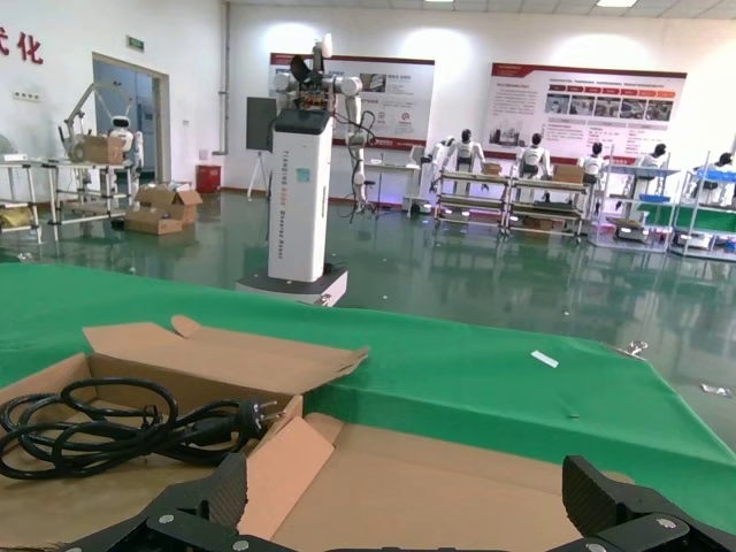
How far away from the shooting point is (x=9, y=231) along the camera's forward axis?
4.10 meters

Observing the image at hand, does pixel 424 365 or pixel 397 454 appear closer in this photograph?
pixel 397 454

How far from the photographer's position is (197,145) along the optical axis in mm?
6606

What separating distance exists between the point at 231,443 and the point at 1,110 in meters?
5.46

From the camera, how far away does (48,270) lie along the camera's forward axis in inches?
35.35

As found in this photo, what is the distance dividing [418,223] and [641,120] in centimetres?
320.4

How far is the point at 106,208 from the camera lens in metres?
4.91

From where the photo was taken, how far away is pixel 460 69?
6092 mm

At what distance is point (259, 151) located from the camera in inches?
262.88

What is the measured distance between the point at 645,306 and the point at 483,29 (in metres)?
4.33

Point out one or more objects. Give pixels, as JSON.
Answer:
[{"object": "cable", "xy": [104, 424]}]

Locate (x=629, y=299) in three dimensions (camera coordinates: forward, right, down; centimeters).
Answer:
(365.6, 211.8, 17.0)

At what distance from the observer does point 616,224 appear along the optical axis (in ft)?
18.47

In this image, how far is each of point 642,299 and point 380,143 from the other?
13.313ft

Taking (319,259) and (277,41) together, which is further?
(277,41)

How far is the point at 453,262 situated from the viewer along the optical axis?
14.237ft

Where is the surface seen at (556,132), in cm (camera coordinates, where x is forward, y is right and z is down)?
(605.2, 250.6, -197.2)

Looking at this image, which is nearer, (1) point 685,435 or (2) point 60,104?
(1) point 685,435
